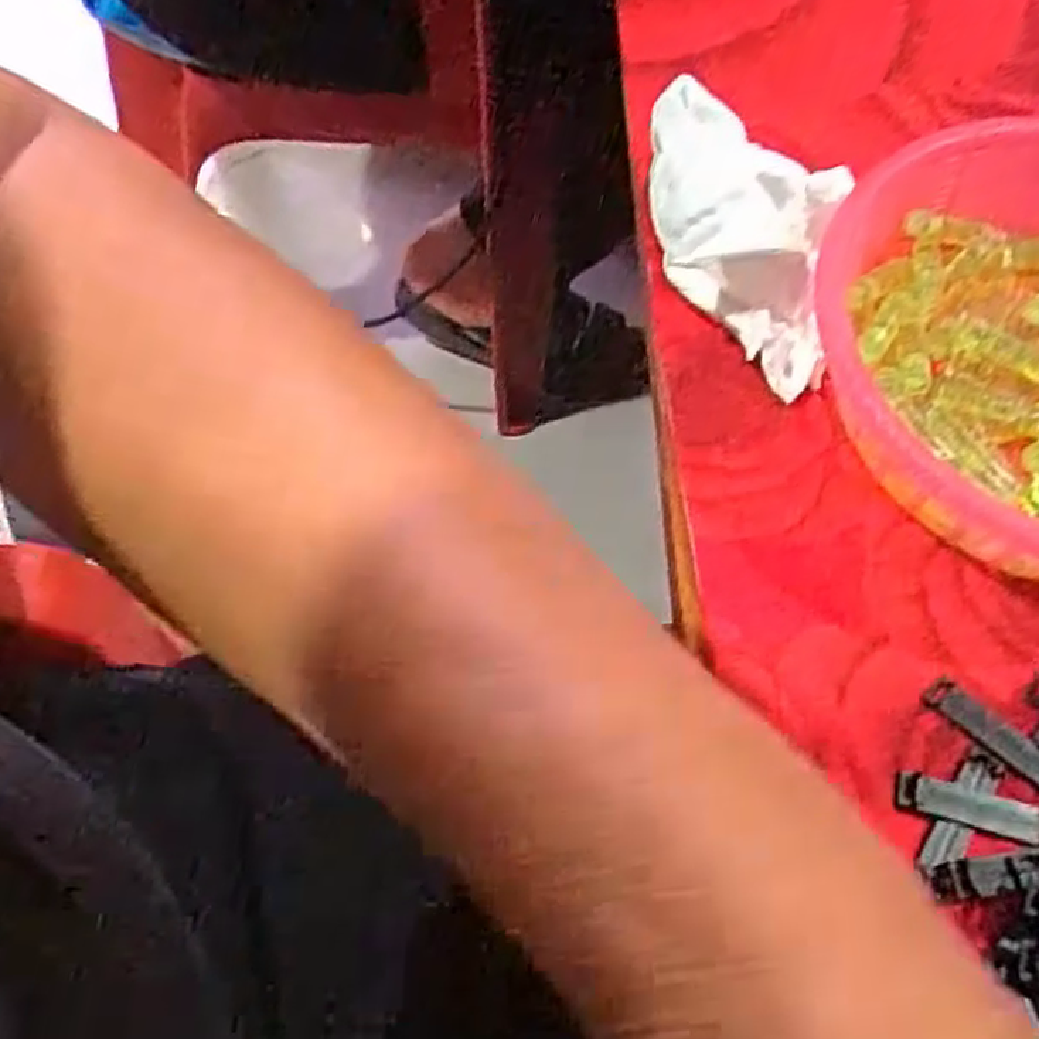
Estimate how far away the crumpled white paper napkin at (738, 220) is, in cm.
35.1
